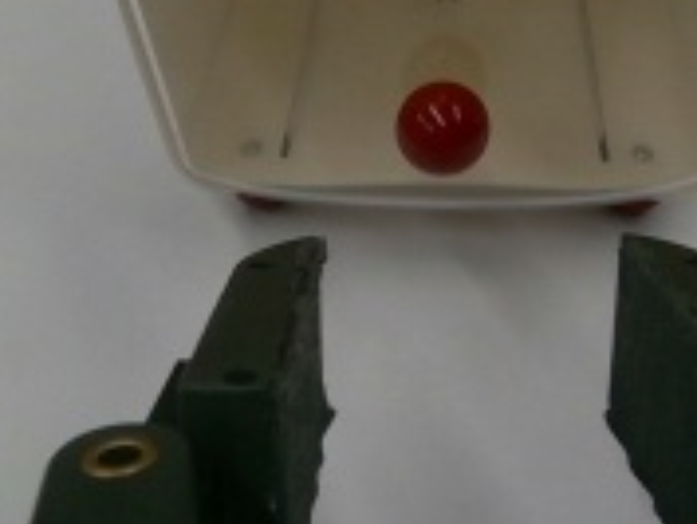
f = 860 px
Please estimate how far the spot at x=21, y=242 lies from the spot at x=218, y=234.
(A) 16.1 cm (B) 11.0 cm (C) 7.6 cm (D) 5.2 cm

(D)

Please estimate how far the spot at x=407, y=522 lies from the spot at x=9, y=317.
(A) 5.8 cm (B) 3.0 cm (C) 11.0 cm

(C)

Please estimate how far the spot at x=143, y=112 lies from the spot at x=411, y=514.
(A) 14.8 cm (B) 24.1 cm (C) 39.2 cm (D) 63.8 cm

(A)

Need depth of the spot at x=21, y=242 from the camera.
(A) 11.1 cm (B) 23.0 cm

(B)

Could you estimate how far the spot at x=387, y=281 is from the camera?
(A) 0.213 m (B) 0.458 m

(A)

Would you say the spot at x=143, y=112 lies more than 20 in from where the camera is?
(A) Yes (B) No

(B)

